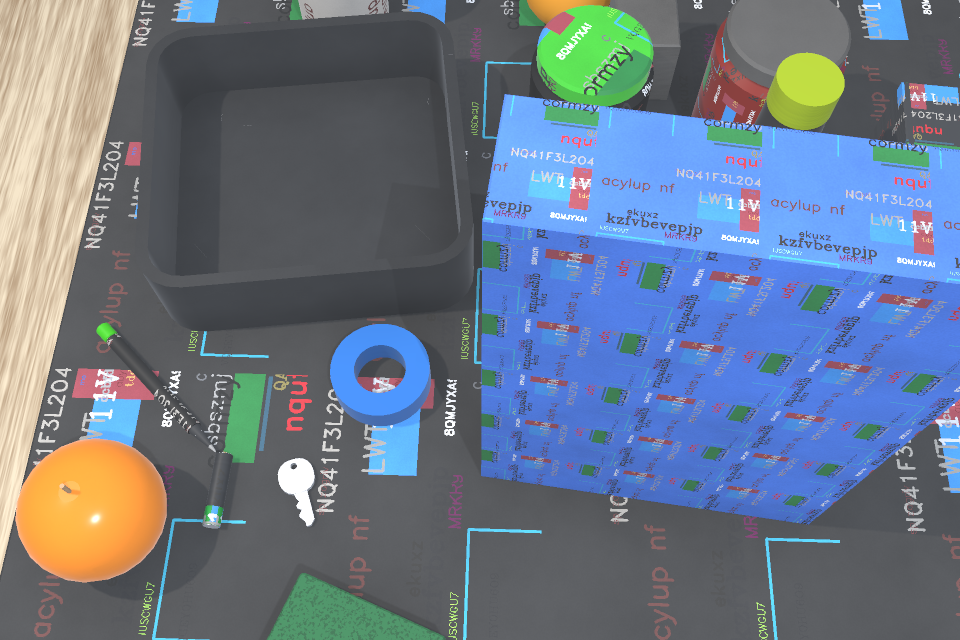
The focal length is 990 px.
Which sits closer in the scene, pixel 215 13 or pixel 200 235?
pixel 200 235

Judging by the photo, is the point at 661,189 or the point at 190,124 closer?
the point at 661,189

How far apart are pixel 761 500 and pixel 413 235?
0.922 feet

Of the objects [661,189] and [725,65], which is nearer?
[661,189]

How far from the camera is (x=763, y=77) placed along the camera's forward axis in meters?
0.597

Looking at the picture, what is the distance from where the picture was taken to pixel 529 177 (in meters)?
0.340

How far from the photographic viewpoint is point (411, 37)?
0.689 m

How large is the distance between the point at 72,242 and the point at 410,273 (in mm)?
1066

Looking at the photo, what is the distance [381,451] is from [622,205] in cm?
31.5

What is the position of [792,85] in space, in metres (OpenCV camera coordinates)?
(0.138, -0.104, 0.437)

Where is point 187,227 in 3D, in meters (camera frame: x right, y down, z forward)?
(-0.198, -0.063, 0.670)

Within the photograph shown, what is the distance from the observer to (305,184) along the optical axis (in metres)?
0.686

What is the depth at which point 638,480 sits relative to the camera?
55.8cm

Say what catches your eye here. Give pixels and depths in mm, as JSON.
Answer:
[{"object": "box", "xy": [712, 306], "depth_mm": 362}]

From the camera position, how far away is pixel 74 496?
1.701 feet

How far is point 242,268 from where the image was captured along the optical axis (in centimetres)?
65.7

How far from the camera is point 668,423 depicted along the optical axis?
47.3cm

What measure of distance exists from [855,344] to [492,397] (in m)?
0.174
